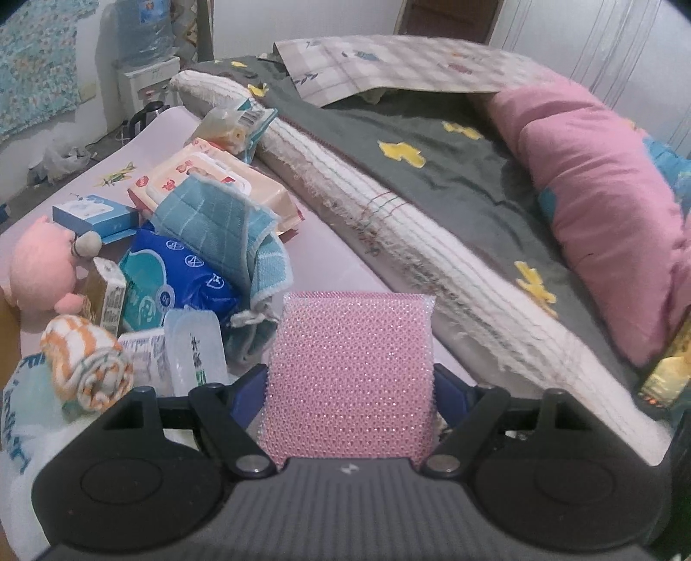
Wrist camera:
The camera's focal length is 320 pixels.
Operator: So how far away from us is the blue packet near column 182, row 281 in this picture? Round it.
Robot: Roughly 8 in.
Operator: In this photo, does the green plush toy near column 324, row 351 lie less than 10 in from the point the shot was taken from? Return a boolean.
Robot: This photo doesn't show any green plush toy.
